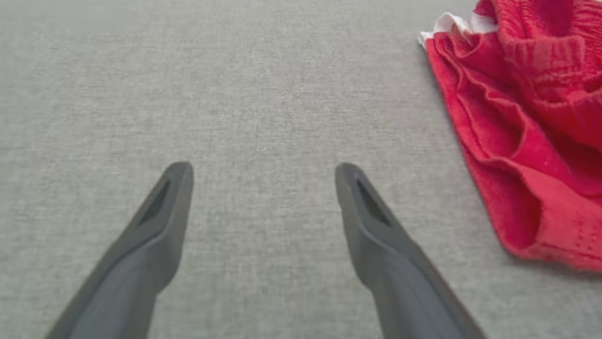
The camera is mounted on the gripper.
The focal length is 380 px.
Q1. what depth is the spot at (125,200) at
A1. 13.5 centimetres

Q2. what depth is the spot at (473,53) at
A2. 17.9 centimetres

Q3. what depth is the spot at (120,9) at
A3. 23.3 centimetres

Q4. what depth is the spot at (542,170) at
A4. 14.6 centimetres

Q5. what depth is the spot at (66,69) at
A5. 18.4 centimetres

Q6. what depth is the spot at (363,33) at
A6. 23.0 centimetres

